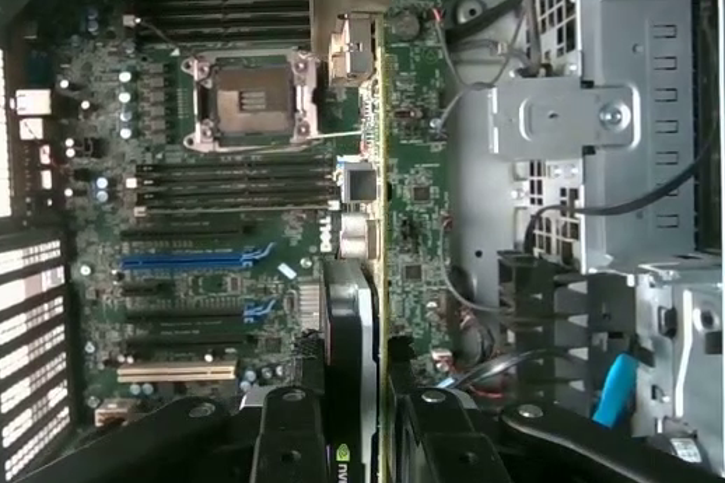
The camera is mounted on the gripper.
the CPU socket breadth (centimetres): 8.6
the CPU socket distance from lens (centimetres): 40.5
